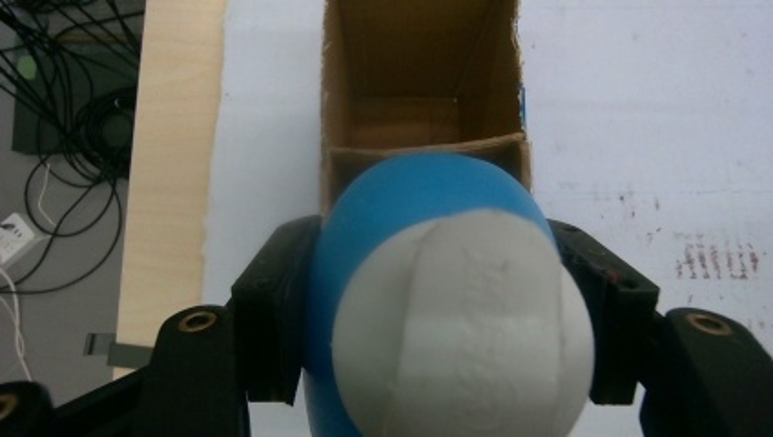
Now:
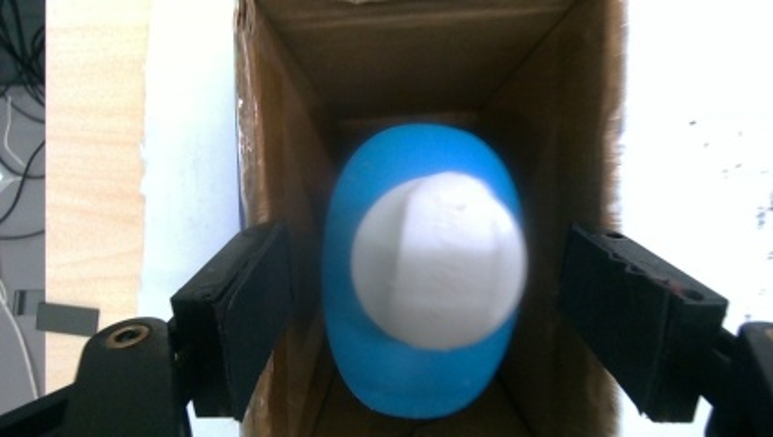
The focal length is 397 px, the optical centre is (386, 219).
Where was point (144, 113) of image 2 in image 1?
[208, 193]
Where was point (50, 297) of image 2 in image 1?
[120, 338]
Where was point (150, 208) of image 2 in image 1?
[208, 266]
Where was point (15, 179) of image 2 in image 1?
[45, 237]
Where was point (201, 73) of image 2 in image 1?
[253, 164]
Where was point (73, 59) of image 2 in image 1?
[155, 152]
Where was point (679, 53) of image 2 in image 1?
[608, 149]
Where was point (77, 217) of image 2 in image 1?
[148, 273]
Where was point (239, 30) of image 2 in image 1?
[321, 171]
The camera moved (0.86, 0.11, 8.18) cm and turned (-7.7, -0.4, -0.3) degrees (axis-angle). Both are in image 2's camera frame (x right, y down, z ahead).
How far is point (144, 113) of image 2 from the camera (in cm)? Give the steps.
Match in image 1: (208, 193)
Lens distortion: small
With the camera's turn undone = (208, 193) rotated by (7.7, 0.4, 0.3) degrees = (208, 138)
Disparity in x = 208 - 144 = 64 px
Pixels from centre = 208 - 386 = -178 px
Depth = (focal length * move right - pixels from centre * move ahead) / disparity = (397 * 0.86 - (-178) * 8.18) / 64 = (341.42 - (-1456.04)) / 64 = 1797.46 / 64 = 28.1 cm
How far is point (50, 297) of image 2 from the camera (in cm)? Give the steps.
Match in image 1: (120, 338)
Lens distortion: small
With the camera's turn undone = (120, 338) rotated by (7.7, 0.4, 0.3) degrees = (131, 280)
Disparity in x = 131 - 50 = 81 px
Pixels from centre = 131 - 386 = -255 px
Depth = (focal length * move right - pixels from centre * move ahead) / disparity = (397 * 0.86 - (-255) * 8.18) / 81 = (341.42 - (-2085.9)) / 81 = 2427.32 / 81 = 30.0 cm
